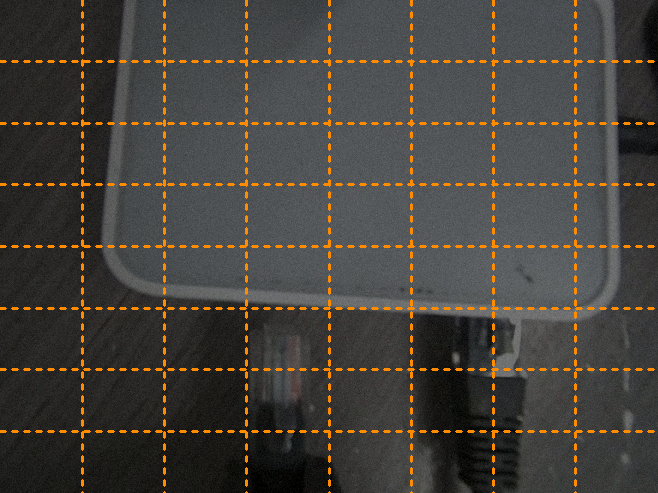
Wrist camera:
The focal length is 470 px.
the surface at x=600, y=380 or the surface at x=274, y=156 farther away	surface at x=600, y=380
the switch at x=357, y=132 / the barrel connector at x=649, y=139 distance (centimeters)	8
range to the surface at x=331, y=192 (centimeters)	10
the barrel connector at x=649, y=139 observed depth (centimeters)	13
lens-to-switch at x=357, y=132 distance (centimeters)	10
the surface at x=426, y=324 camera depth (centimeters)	12
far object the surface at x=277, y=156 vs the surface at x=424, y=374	surface at x=424, y=374
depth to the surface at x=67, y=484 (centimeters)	10
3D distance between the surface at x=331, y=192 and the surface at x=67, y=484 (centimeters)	9
